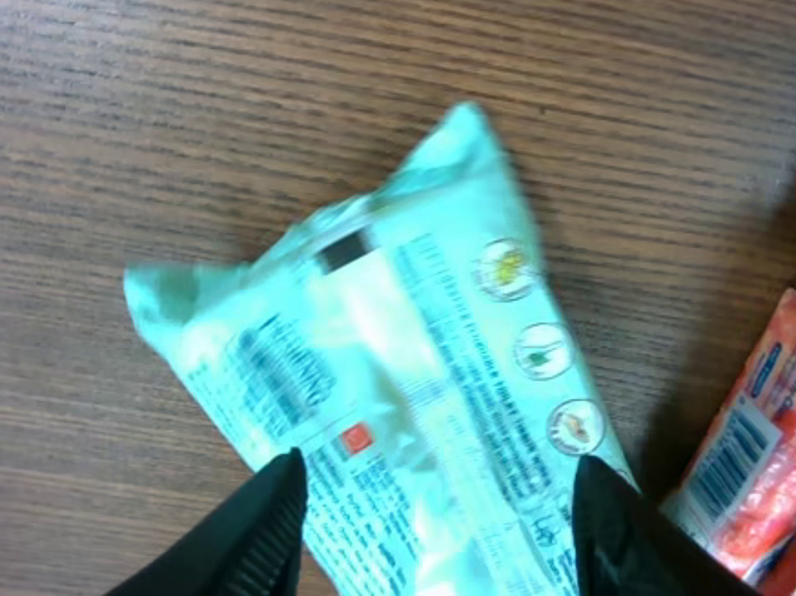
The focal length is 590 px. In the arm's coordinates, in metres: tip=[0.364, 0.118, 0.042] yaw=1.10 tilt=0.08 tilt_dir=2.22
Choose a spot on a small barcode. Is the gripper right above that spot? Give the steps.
Small barcode: pixel (272, 378)
Going straight down, the gripper lands at: (433, 377)
Offset right in the image ≈ -0.034 m
Offset up in the image ≈ 0.001 m
Image right, in the arm's axes = (cos(yaw), sin(yaw)) = (cos(1.10), sin(1.10)) = (0.454, 0.891)
Image up, in the arm's axes = (-sin(yaw), cos(yaw)) = (-0.891, 0.454)
Move = offset right × image right + offset up × image up = -0.034 × (0.454, 0.891) + 0.001 × (-0.891, 0.454) = (-0.016, -0.030) m
Goal = tip + move = (0.364, 0.118) + (-0.016, -0.030) = (0.348, 0.088) m
Length of the move = √((-0.016)² + (-0.030)²) = 0.034 m
Lined up (within 0.02 m)? 0.034 ≥ 0.02, so no
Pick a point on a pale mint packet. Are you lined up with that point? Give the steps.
Pale mint packet: pixel (407, 363)
Going straight down, the gripper lands at: (433, 377)
Offset right in the image ≈ -0.005 m
Offset up in the image ≈ 0.003 m
Image right, in the arm's axes = (cos(yaw), sin(yaw)) = (cos(1.10), sin(1.10)) = (0.454, 0.891)
Image up, in the arm's axes = (-sin(yaw), cos(yaw)) = (-0.891, 0.454)
Move = offset right × image right + offset up × image up = -0.005 × (0.454, 0.891) + 0.003 × (-0.891, 0.454) = (-0.005, -0.003) m
Goal = tip + move = (0.364, 0.118) + (-0.005, -0.003) = (0.359, 0.115) m
Length of the move = √((-0.005)² + (-0.003)²) = 0.006 m
Lined up (within 0.02 m)? 0.006 < 0.02, so yes
